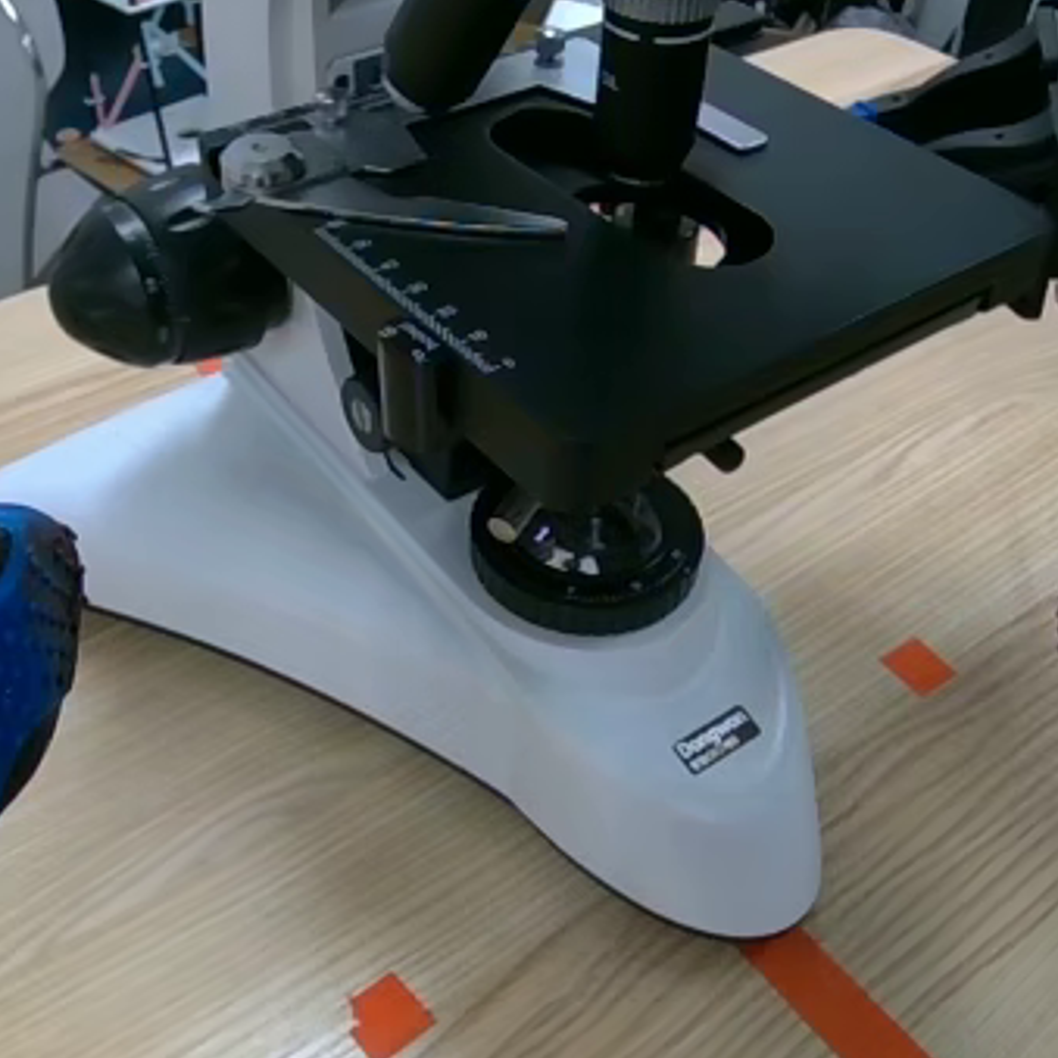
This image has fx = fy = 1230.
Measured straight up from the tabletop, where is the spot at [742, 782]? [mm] 51 millimetres
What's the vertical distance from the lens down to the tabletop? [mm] 314 millimetres
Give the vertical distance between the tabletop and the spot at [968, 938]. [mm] 0 millimetres
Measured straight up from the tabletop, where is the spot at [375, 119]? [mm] 187 millimetres
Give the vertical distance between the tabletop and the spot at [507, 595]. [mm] 78 millimetres
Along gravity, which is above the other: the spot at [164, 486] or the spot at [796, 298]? the spot at [796, 298]
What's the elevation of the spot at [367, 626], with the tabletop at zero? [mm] 51 millimetres
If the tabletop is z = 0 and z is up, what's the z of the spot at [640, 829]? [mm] 44 millimetres
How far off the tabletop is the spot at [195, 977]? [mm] 0 millimetres
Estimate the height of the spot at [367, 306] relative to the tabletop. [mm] 176 millimetres
